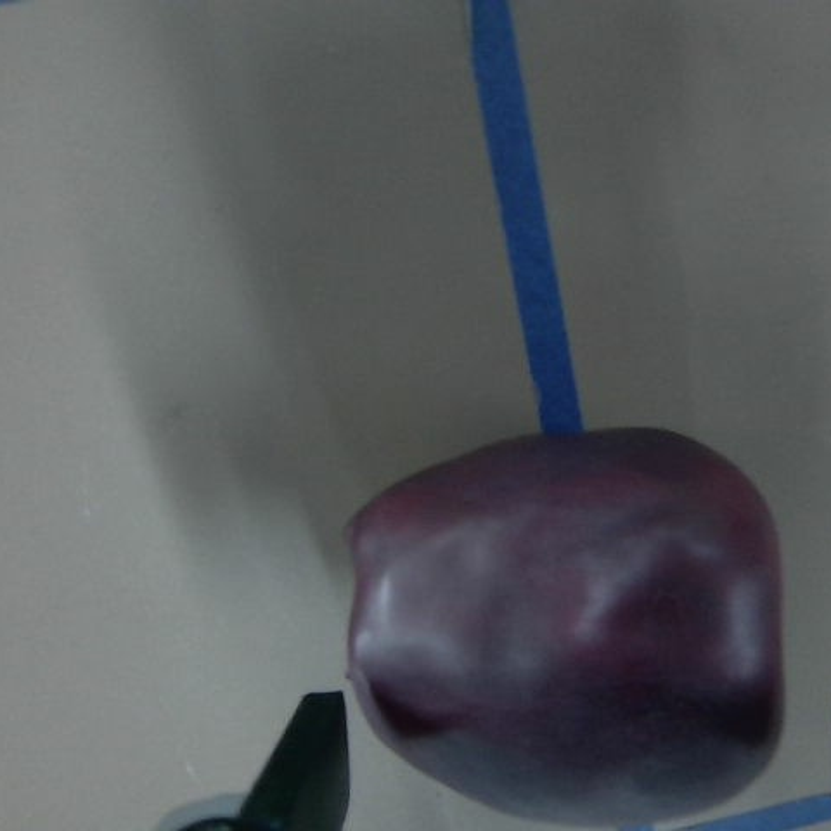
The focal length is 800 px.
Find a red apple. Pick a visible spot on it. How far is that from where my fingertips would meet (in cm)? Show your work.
Where the fingertips would meet: at (586, 706), depth ≈ 16.0 cm
Red apple: at (566, 615), depth ≈ 13.5 cm
Ahead = object depth − fingertip depth = 13.5 − 16.0 = -2.5 cm
Right of the fingertips ≈ -0.5 cm
Down from the fingertips ≈ -2.4 cm
Straight-line distance = √(ahead² + right² + down²) = √((-2.5)² + (-0.5)² + (-2.4)²) = 3.5 cm
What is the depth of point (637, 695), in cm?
13.7
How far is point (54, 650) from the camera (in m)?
0.19
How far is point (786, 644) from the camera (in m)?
0.21
